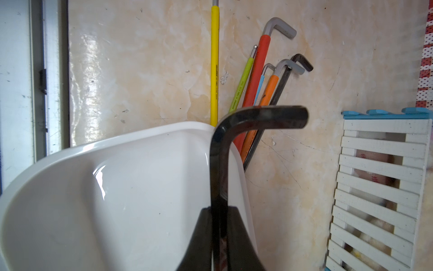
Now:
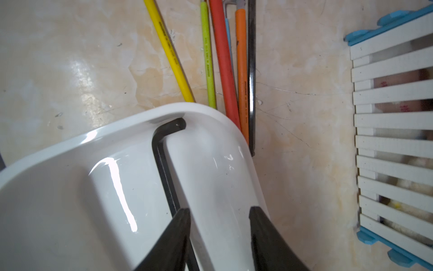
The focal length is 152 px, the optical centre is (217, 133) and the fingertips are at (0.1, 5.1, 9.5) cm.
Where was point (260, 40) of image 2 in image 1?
[285, 97]
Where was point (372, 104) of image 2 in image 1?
[352, 168]
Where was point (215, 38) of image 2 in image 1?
[248, 86]
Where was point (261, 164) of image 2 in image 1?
[263, 193]
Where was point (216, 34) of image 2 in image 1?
[250, 84]
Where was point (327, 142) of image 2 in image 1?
[314, 188]
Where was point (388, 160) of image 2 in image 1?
[356, 216]
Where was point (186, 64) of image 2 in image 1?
[229, 99]
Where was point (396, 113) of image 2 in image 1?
[368, 180]
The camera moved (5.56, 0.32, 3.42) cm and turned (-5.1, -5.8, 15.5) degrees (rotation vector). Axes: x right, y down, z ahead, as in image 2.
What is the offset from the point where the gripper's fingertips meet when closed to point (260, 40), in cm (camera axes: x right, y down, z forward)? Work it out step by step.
In image 1: (285, 97)
Lens distortion: small
Without the rotation = (285, 97) rotated by (5.1, 5.8, -15.5) degrees = (291, 60)
Shift in x = 291 − 260 = 31 px
Pixels from centre = 291 − 217 = 74 px
Depth = (focal length × move right − pixels from centre × move ahead) ÷ shift = (152 × 5.56 − 74 × 3.42) ÷ 31 = (845.12 − 253.08) ÷ 31 = 592.04 ÷ 31 = 19.1 cm
Right of the camera ≈ 5.4 cm
Down from the camera ≈ -10.9 cm
Offset = (right, down, depth) − fingertips = (5.4, -10.9, 19.1) − (0.1, 5.1, 9.5) = (5.3, -16.0, 9.6) cm
Between the fingers? no
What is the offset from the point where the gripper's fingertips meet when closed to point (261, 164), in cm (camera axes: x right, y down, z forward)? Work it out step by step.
In image 1: (263, 193)
Lens distortion: small
Without the rotation = (263, 193) rotated by (5.1, 5.8, -15.5) degrees = (292, 164)
Shift in x = 292 − 261 = 31 px
Pixels from centre = 292 − 217 = 75 px
Depth = (focal length × move right − pixels from centre × move ahead) ÷ shift = (152 × 5.56 − 75 × 3.42) ÷ 31 = (845.12 − 256.5) ÷ 31 = 588.62 ÷ 31 = 19.0 cm
Right of the camera ≈ 5.5 cm
Down from the camera ≈ 3.6 cm
Offset = (right, down, depth) − fingertips = (5.5, 3.6, 19.0) − (0.1, 5.1, 9.5) = (5.4, -1.5, 9.5) cm
Between the fingers? no
